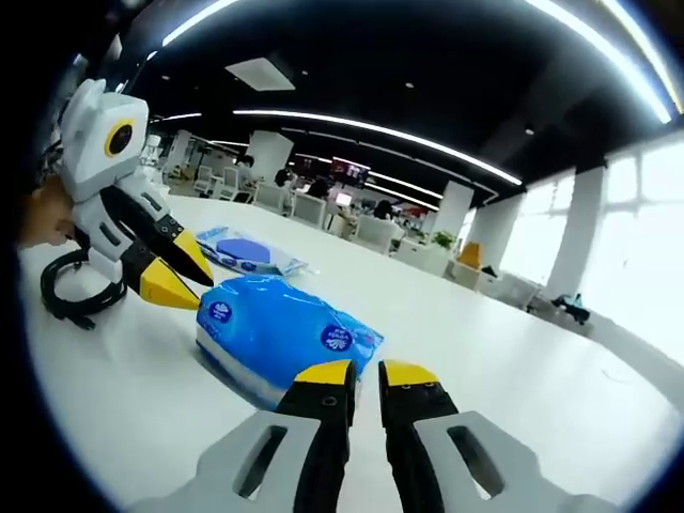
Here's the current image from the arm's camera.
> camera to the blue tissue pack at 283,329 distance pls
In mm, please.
137 mm
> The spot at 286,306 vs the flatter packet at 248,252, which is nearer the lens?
the spot at 286,306
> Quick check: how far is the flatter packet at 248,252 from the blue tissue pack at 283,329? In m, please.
0.272 m
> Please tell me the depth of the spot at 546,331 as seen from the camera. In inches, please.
24.5 in
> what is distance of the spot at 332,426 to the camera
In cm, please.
5.7 cm
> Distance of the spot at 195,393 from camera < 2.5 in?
no
